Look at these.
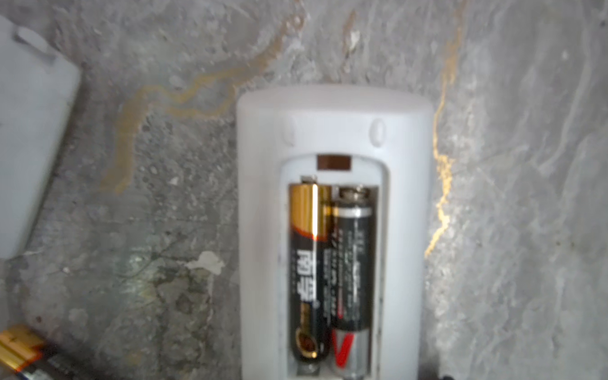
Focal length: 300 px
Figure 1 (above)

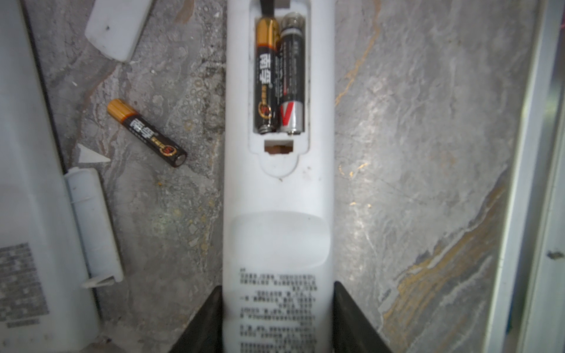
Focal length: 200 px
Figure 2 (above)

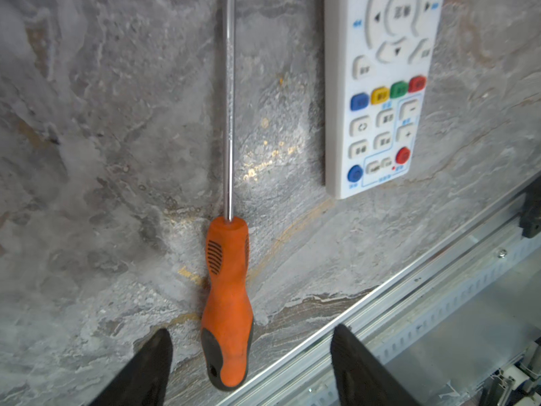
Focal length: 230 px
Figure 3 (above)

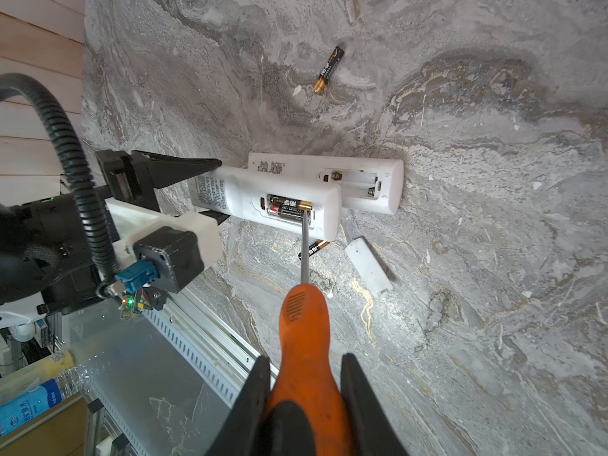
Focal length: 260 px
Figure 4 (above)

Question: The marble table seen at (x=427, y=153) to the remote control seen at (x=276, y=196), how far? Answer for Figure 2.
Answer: It comes to 8.1 cm.

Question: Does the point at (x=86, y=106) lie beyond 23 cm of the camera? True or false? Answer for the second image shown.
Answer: false

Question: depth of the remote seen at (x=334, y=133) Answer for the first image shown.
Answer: It's 6.7 cm away.

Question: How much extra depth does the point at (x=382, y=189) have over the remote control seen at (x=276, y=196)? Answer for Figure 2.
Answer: The gap is 2.0 cm.

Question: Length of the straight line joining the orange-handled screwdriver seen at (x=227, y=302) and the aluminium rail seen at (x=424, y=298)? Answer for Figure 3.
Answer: Around 23.4 cm.

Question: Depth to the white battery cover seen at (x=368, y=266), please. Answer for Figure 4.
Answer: The depth is 27.3 cm.

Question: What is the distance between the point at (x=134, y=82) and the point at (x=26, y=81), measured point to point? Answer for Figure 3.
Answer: Somewhere around 3.2 cm.

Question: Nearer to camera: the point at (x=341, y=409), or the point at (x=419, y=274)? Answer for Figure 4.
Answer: Closer: the point at (x=341, y=409)

